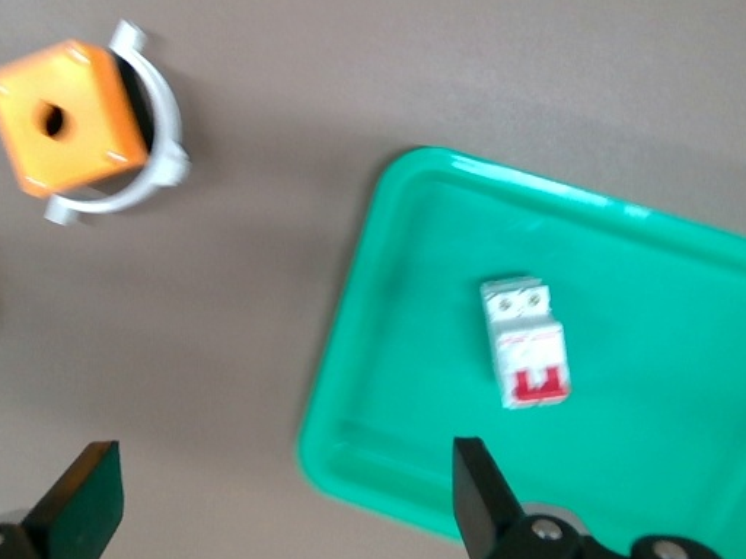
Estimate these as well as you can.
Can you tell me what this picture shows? A gripper's dark fingers reach in over a grey surface holding a green tray with a small white and red device in it, while an orange block with a curved pale grey piece sits off to the upper left.
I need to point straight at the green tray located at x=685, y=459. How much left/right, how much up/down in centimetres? Shift it 26.8 centimetres to the right and 11.9 centimetres down.
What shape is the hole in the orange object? The hole in the orange object is round.
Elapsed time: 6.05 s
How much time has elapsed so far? The elapsed time is 6.05 s.
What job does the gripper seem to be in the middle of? Picking or placing small parts
